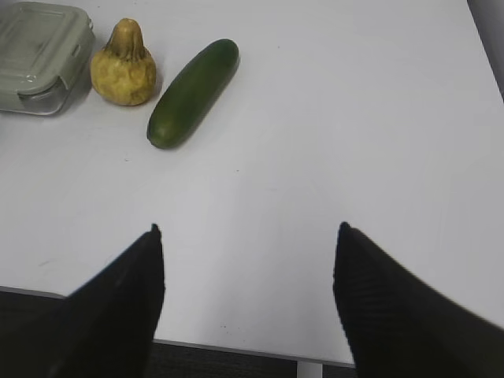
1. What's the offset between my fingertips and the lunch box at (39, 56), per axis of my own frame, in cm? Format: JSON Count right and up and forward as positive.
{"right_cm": -20.7, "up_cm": 1.9, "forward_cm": 31.5}
